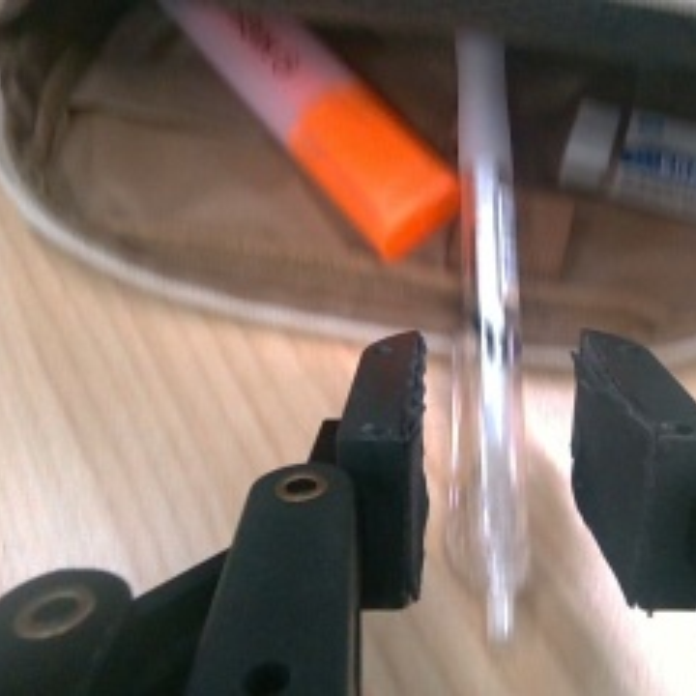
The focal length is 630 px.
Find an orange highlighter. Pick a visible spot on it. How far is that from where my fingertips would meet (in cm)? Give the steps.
Where the fingertips would meet: pixel (495, 384), depth ≈ 11.2 cm
Orange highlighter: pixel (375, 169), depth ≈ 13.6 cm
Forward = object depth − fingertip depth = 13.6 − 11.2 = 2.4 cm
Right of the fingertips ≈ -2.4 cm
Down from the fingertips ≈ -4.5 cm
Straight-line distance = √(forward² + right² + down²) = √(2.4² + (-2.4)² + (-4.5)²) = 5.6 cm
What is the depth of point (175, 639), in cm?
6.1
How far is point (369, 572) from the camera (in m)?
0.07
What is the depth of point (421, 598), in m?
0.13
